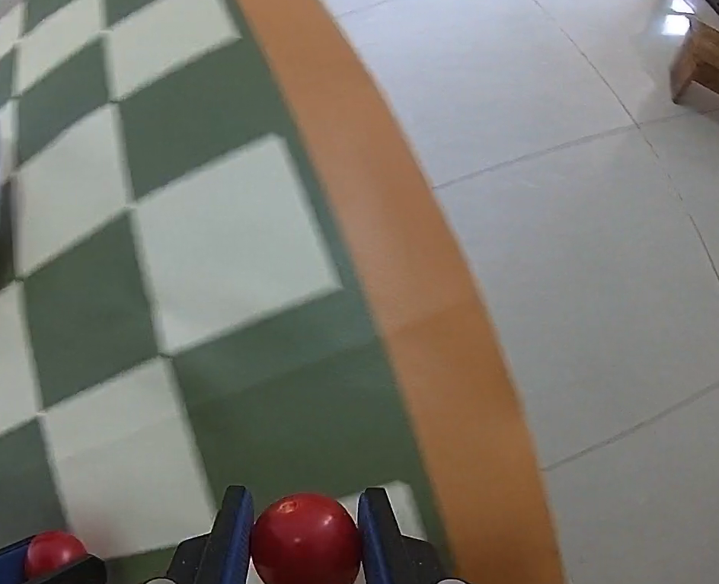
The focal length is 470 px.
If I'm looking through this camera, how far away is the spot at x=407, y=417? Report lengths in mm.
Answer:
approx. 161 mm
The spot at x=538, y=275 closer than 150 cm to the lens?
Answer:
yes
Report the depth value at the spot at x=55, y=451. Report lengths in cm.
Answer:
approx. 17.7 cm
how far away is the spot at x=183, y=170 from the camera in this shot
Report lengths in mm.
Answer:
approx. 200 mm
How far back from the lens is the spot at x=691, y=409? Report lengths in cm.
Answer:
approx. 77.8 cm
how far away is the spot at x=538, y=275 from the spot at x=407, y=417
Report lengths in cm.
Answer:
approx. 81.1 cm
